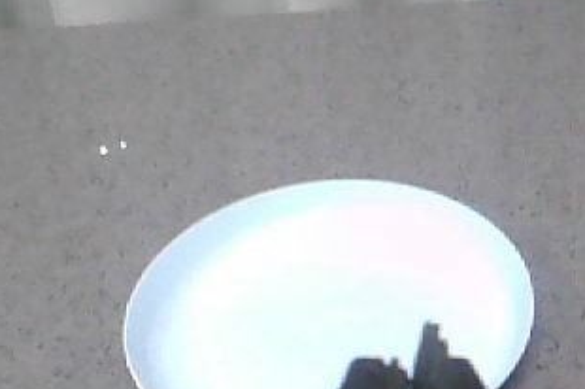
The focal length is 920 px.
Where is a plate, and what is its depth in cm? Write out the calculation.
Location: (306, 278)
Edges: (134, 378), (511, 243)
Apparent size = √((511 - 134)² + (378 - 243)²) = 400 px
Physical size ≈ 18.2 cm
Depth = focal length · physical size / apparent size = 920 · 18.2 / 400 = 41.9 cm
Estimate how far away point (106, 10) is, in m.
0.70
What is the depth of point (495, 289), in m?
0.44
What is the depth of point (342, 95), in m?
0.60
